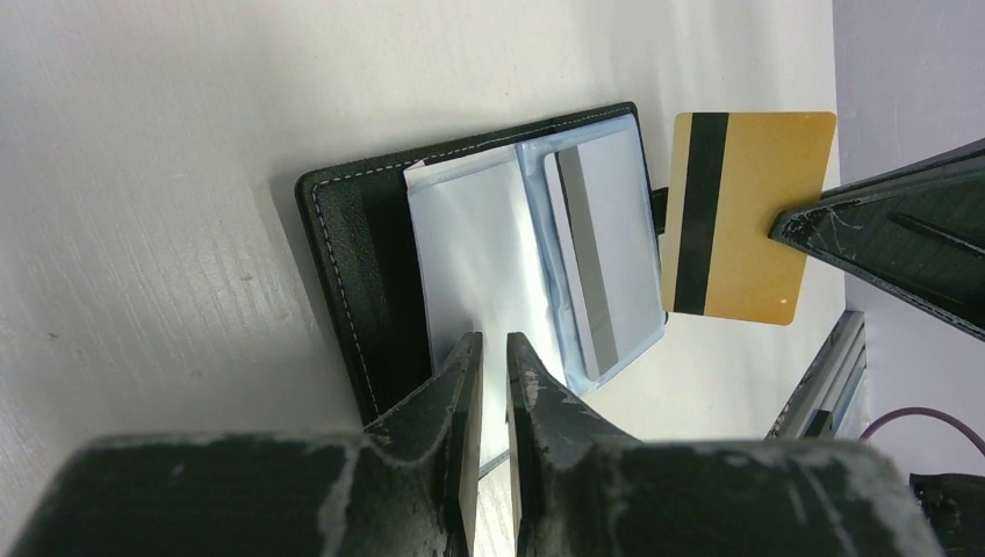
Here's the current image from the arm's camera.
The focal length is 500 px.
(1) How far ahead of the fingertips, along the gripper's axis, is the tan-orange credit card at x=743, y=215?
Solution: Looks like 62 mm.
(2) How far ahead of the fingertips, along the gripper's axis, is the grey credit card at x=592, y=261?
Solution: Looks like 42 mm.
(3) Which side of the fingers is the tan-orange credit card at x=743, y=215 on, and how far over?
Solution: I'd say 97 mm right.
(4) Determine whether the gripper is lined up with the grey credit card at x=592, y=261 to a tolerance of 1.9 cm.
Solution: No.
